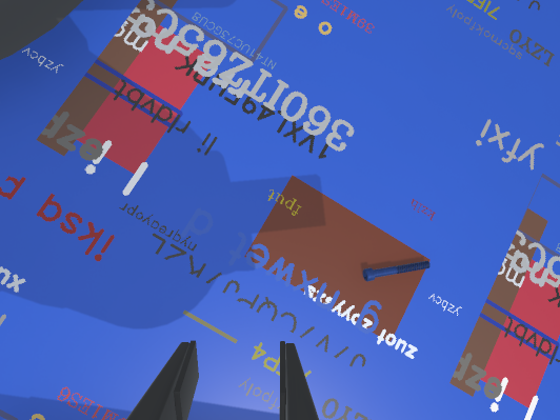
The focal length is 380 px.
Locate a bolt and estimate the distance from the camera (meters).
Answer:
(394,270), 0.138 meters

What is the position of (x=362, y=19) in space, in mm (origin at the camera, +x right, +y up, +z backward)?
(33, 77, -153)

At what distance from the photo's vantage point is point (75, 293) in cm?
12.2

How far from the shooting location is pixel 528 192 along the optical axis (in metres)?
0.156

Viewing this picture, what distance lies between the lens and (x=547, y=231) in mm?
156

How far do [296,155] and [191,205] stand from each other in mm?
43

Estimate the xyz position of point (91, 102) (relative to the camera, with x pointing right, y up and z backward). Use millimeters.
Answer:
(-66, 37, -131)

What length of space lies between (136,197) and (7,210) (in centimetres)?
4.0

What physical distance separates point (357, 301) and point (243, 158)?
67 millimetres

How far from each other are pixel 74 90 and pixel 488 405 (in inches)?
7.43

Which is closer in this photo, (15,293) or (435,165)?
(15,293)

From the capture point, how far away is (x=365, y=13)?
0.154 metres

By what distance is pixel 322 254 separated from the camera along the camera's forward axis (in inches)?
5.44

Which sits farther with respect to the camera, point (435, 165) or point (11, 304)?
point (435, 165)

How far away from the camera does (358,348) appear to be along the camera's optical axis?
136 mm

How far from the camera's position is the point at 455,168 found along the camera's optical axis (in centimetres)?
15.2

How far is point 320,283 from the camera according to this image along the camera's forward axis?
0.137 metres
